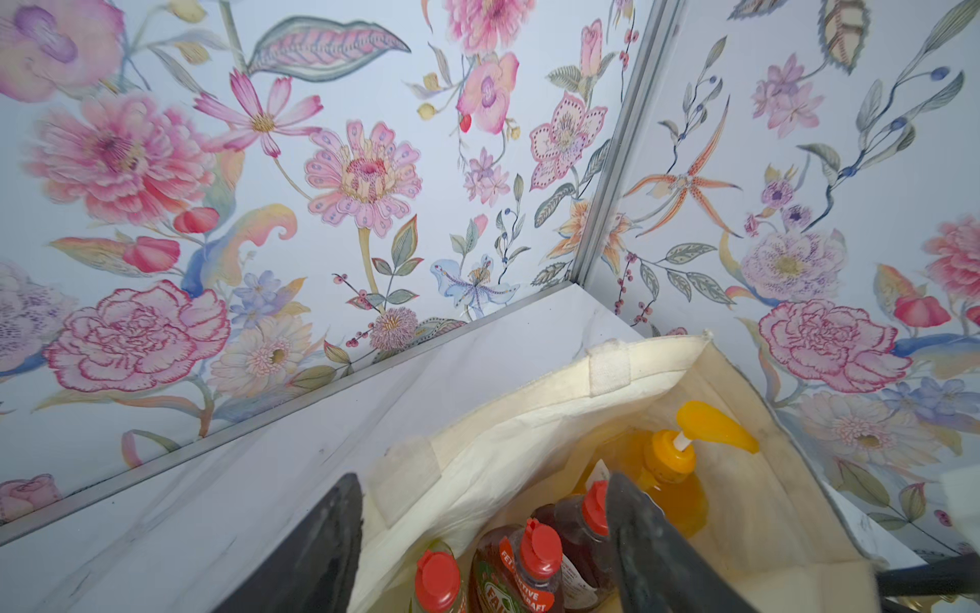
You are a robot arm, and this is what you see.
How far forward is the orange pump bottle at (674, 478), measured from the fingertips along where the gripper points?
About 12.4 cm.
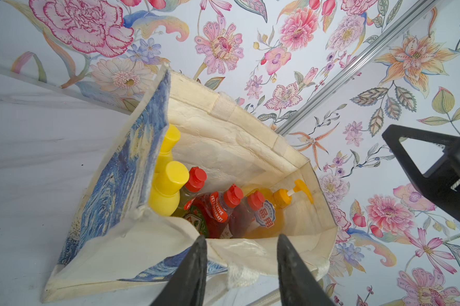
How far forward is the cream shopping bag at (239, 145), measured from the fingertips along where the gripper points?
About 22.5 cm.
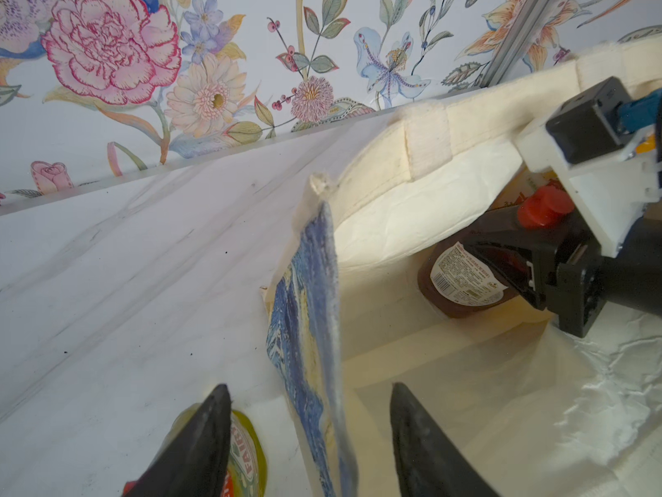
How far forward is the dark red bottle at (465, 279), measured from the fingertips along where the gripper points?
About 17.9 cm.
